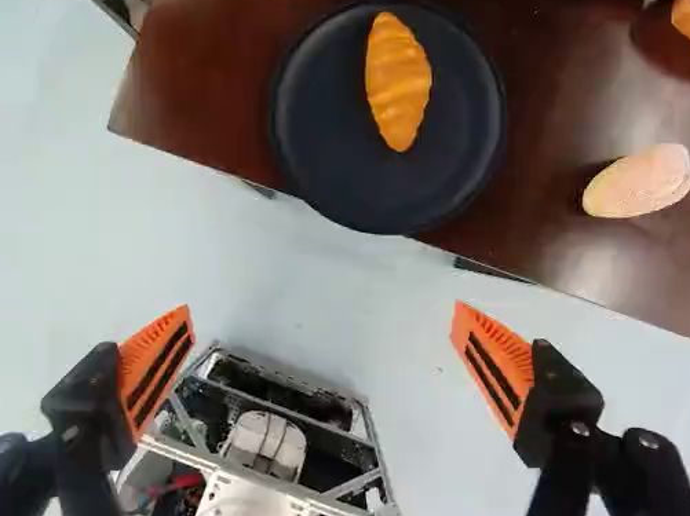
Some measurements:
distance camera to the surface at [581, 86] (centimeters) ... 38.0
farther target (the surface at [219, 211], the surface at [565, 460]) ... surface at [219, 211]
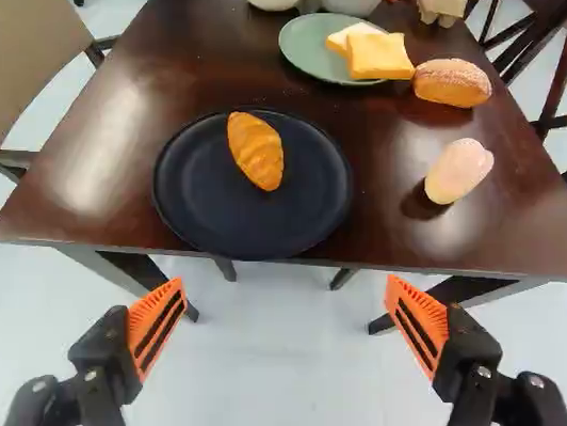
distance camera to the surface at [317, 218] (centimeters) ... 30.8
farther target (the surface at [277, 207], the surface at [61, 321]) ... surface at [61, 321]
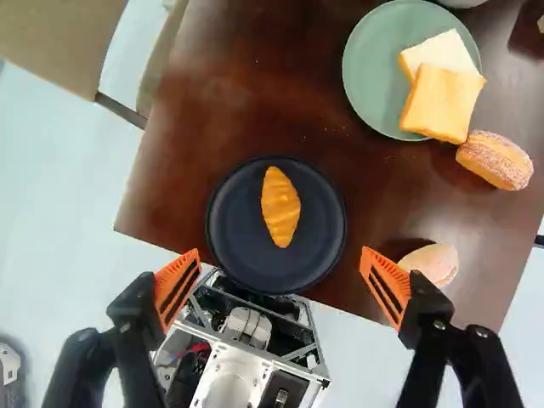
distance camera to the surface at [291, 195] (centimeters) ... 33.6
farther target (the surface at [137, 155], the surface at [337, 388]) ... surface at [337, 388]
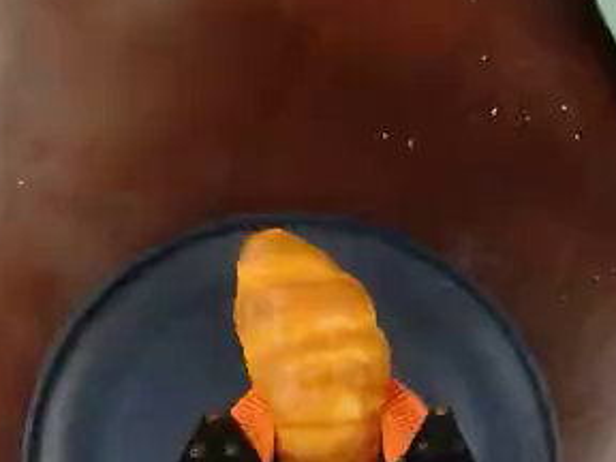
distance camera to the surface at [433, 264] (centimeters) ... 23.3
